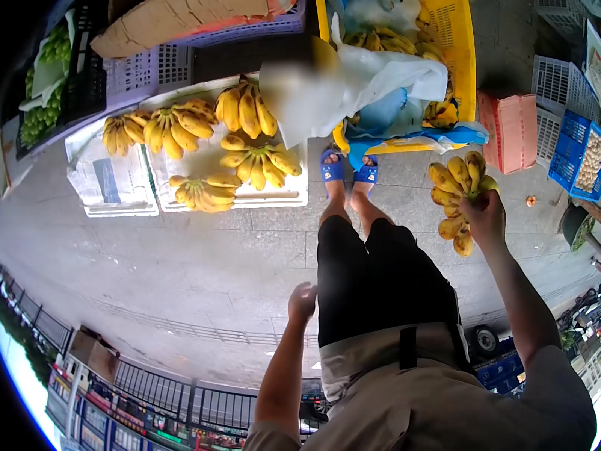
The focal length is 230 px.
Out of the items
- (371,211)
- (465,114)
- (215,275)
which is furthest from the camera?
(215,275)

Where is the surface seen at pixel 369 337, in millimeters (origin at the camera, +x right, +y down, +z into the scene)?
(139, 236, 430)

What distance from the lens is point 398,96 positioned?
57.1 cm

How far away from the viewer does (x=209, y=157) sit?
718 millimetres

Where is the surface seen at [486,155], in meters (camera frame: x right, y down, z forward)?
(0.918, -0.359, 0.845)

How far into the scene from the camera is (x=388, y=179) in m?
1.044

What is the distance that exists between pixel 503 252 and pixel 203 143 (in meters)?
0.856

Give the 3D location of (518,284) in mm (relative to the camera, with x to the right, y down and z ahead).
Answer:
(387, 109, 269)

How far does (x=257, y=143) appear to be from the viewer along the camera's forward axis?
0.639 m

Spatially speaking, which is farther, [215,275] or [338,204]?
[215,275]

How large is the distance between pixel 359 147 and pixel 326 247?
0.289 meters

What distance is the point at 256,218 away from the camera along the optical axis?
1211mm

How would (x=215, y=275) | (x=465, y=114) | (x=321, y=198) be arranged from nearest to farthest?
(x=465, y=114), (x=321, y=198), (x=215, y=275)

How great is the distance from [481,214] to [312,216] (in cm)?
90.2

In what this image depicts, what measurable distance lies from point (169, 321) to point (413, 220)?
89.41 inches

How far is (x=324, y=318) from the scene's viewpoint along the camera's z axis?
513 millimetres

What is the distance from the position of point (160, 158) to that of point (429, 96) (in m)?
0.910

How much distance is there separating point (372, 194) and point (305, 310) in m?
0.728

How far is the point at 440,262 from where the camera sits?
133.3 cm

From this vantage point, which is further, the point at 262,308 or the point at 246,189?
the point at 262,308

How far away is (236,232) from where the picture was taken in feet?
4.138

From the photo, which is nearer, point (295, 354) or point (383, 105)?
point (295, 354)

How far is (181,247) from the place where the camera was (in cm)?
137.0
